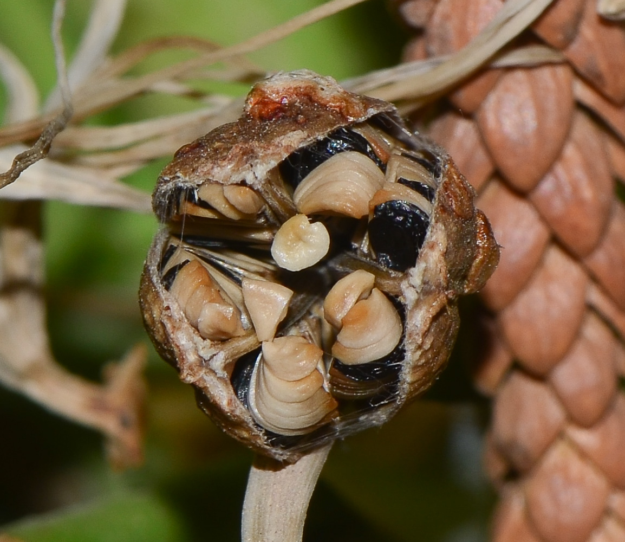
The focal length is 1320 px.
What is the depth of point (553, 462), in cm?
10.9
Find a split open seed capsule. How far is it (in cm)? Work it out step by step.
Position in the image: (312, 264)
Edges: (259, 451), (358, 98)
Span in the image = √((358 - 259)² + (451 - 98)²) = 367 px
Actual span ≈ 2.2 cm
Depth = focal length × actual span / span in the image = 1320 × 2.2 / 367 = 7.9 cm
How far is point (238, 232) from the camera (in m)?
0.083
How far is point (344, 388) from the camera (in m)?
0.079
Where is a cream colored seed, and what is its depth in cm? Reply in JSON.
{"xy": [340, 186], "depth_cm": 7.8}
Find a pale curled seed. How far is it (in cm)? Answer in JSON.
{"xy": [289, 386], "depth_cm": 7.7}
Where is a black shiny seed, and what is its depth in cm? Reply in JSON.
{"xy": [323, 153], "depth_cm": 8.1}
